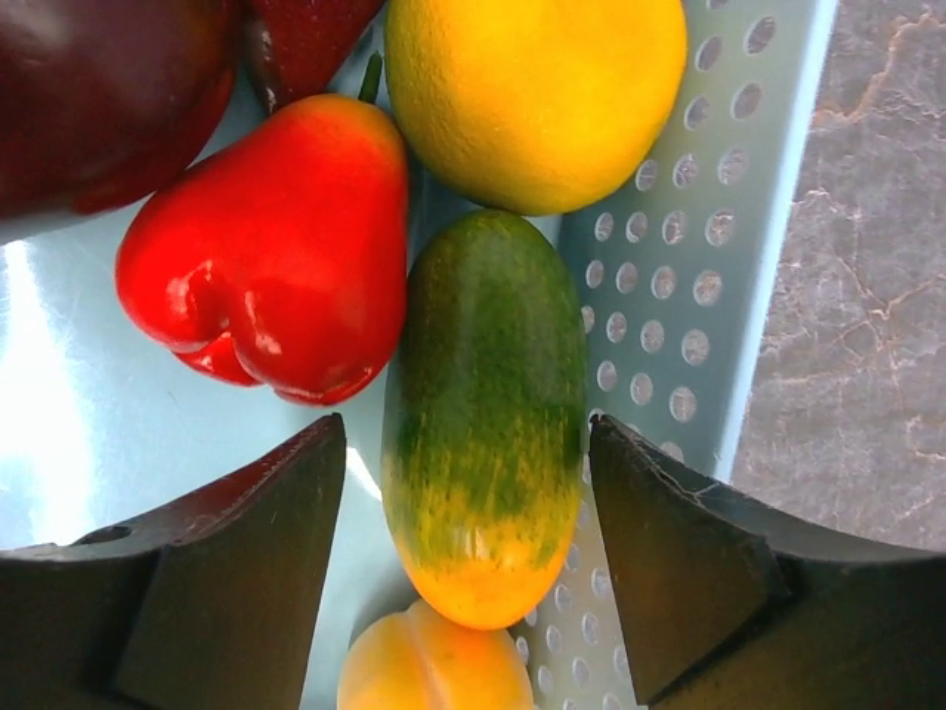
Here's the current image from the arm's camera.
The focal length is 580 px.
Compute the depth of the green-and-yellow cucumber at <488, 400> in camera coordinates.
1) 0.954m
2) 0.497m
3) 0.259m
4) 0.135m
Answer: 4
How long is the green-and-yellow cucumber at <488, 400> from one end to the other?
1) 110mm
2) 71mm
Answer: 1
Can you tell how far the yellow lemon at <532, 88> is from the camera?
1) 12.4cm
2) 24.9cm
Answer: 1
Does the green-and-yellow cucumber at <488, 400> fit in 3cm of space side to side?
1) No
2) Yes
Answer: 1
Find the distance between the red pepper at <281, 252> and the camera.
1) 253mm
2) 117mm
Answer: 2
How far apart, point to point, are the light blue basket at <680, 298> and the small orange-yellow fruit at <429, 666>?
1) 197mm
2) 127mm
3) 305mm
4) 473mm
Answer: 2
